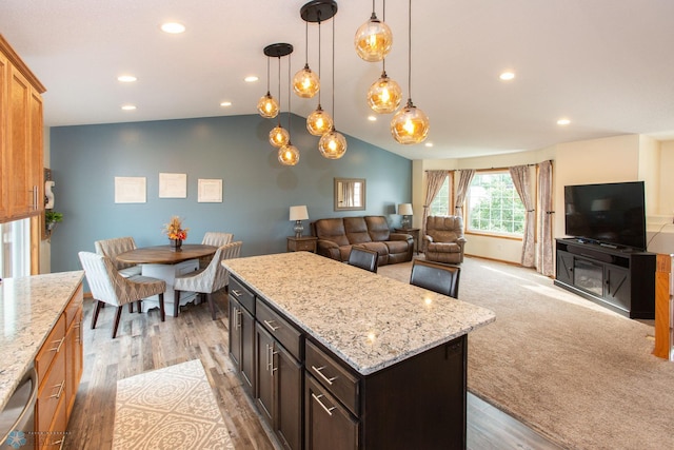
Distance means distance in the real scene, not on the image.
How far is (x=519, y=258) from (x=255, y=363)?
6.60m

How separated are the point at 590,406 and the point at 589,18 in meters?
2.79

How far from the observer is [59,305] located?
1.82 metres

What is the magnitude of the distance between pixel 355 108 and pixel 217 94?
210 cm

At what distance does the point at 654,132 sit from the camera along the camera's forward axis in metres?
4.59

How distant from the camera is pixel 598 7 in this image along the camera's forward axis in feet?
7.63

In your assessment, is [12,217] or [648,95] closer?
[12,217]

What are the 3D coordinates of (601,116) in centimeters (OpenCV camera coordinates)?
(338, -138, 424)

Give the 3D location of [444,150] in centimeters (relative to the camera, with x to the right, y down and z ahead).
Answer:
(233, -162, 720)

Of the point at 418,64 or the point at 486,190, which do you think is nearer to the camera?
the point at 418,64

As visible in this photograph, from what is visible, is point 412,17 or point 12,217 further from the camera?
point 412,17

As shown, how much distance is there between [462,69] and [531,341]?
2.89m

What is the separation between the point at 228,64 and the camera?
10.9ft

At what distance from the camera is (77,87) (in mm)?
3297

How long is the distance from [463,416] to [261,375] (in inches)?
48.0

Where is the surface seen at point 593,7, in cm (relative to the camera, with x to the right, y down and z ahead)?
(179, -152, 233)

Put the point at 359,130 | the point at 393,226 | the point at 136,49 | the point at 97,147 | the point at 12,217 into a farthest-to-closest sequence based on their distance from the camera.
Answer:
the point at 393,226 > the point at 359,130 > the point at 97,147 > the point at 136,49 > the point at 12,217

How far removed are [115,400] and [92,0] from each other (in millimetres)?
2665

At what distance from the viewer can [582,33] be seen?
103 inches

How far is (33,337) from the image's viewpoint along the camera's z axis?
1413mm

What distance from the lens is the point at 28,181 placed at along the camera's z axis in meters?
2.12

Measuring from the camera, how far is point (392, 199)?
8336 mm

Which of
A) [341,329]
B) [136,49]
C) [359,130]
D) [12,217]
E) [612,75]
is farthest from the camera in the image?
[359,130]
